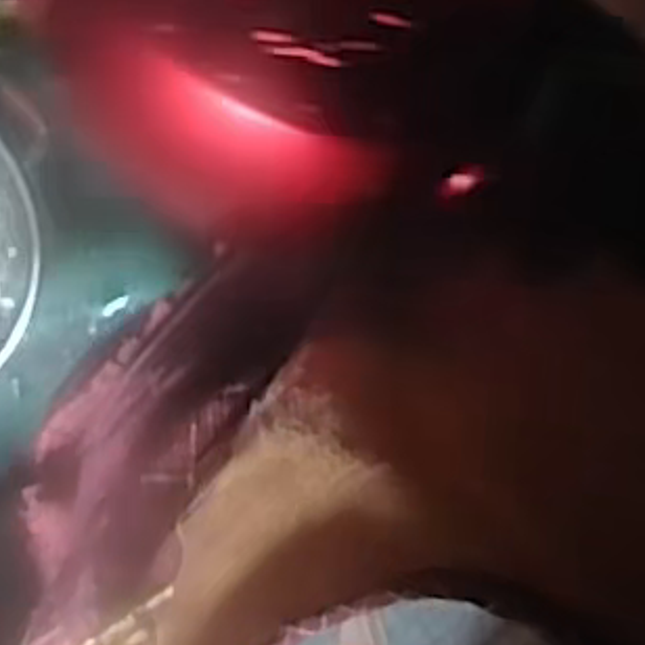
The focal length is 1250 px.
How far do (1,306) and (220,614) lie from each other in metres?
1.085

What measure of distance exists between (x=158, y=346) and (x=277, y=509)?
32.5cm

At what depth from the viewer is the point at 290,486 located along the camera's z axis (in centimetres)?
26.4

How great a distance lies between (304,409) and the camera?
0.920 ft

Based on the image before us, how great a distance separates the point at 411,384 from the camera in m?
0.285

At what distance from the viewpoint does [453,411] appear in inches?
10.69

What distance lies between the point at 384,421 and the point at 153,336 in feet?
1.082

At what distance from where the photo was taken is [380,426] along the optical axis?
265mm

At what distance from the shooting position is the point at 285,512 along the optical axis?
259 mm

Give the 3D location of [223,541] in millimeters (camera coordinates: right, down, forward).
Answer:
(-21, 47, 266)

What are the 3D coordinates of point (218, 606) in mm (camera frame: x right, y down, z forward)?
(-21, 58, 251)

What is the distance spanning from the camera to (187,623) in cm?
25.4

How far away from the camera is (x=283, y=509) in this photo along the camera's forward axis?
260 mm

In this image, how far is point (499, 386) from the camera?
0.283m

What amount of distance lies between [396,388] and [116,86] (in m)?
0.100

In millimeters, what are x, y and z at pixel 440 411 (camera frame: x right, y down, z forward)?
(26, 19, 271)
